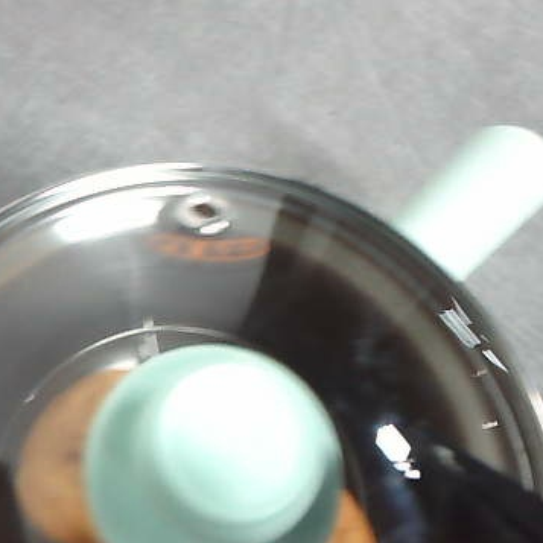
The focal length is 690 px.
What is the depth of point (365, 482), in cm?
17.0
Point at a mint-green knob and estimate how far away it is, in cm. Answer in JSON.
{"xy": [213, 473], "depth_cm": 10.9}
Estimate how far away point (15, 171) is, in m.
0.337
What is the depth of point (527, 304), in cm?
33.8
